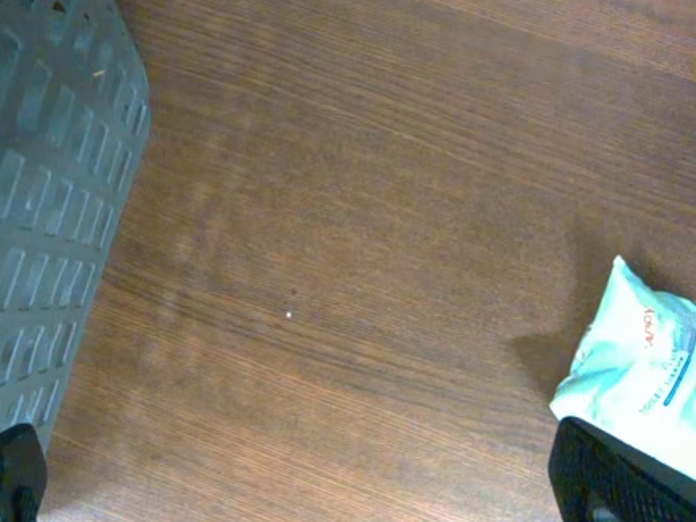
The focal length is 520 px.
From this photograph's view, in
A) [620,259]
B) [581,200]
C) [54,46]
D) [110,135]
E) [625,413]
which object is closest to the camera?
[54,46]

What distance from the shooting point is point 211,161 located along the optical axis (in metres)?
0.361

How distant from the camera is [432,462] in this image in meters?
0.341

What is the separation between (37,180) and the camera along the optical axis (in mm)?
223

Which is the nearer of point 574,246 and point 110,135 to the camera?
point 110,135

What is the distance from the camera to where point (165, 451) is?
1.101 feet

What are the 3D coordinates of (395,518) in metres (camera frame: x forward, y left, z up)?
(0.336, -0.030, -0.168)

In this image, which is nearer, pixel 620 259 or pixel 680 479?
pixel 680 479

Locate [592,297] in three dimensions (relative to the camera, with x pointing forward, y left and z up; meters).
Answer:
(0.359, -0.162, -0.024)

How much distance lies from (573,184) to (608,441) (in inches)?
12.29

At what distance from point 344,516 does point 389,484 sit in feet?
0.117

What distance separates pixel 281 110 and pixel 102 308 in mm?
189

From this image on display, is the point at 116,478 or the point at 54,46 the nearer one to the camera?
the point at 54,46

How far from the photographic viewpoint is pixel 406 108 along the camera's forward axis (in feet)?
1.216

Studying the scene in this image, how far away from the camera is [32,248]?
23.8cm

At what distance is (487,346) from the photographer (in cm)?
35.2

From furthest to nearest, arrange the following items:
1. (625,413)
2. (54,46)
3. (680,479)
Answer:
1. (625,413)
2. (54,46)
3. (680,479)

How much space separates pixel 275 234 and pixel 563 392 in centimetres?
21.3

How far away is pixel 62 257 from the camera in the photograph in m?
0.273

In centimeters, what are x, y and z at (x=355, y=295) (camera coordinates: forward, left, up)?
(35.3, -0.4, -2.4)

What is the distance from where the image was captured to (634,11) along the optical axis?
38.5 cm

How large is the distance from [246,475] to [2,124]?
0.834 feet

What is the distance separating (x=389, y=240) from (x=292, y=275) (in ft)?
0.232
